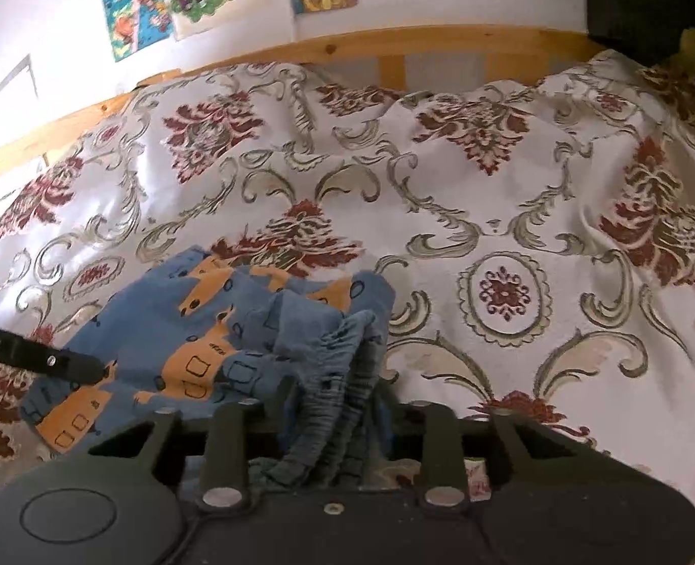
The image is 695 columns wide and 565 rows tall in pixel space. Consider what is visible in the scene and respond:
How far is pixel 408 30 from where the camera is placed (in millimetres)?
562

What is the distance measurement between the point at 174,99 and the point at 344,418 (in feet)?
1.966

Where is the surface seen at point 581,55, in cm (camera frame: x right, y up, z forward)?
(40.5, 39.4, 47.1)

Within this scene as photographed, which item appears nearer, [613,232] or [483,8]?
[613,232]

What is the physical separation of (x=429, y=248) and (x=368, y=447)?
0.647 ft

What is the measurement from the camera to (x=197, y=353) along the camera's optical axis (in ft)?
0.645

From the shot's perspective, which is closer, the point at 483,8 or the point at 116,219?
the point at 116,219

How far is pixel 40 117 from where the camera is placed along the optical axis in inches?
37.73

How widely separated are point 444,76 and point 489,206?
392 millimetres

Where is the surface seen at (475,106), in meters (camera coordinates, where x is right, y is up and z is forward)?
(0.151, 0.208, 0.395)

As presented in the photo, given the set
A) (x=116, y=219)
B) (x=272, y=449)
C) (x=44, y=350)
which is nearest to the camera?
(x=272, y=449)

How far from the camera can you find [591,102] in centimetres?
31.9

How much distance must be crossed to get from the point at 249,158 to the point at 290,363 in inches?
13.72

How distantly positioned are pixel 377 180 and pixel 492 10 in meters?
0.494

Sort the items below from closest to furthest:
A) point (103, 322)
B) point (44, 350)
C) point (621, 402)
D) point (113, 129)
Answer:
point (621, 402) → point (44, 350) → point (103, 322) → point (113, 129)

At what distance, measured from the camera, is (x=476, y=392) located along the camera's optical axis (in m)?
0.184

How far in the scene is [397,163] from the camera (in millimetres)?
371

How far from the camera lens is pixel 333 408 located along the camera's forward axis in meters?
0.123

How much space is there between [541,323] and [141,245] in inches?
15.84

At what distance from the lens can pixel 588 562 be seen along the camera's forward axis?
0.111 ft

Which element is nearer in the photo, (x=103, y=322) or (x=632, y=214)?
(x=103, y=322)

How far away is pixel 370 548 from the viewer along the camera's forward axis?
0.143 feet

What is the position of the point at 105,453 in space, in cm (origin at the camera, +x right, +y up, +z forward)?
(-5.2, -3.6, 6.3)
